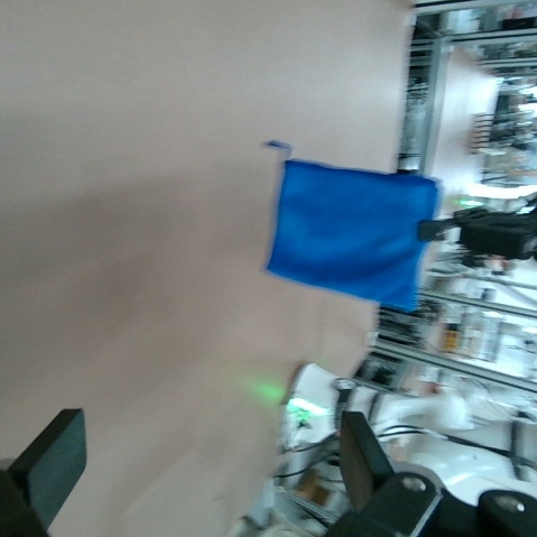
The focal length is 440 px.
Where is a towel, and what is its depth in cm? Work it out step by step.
Pixel: (346, 222)
Edge pixels: (277, 216), (425, 246)
Size in pixels = √((425 - 277)² + (246 - 216)²) = 151 px
Real size ≈ 17.0 cm
Depth = focal length × real size / size in pixels = 440 × 17.0 / 151 = 49.5 cm
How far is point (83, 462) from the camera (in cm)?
14.9
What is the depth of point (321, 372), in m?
1.07
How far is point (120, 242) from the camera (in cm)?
52.7
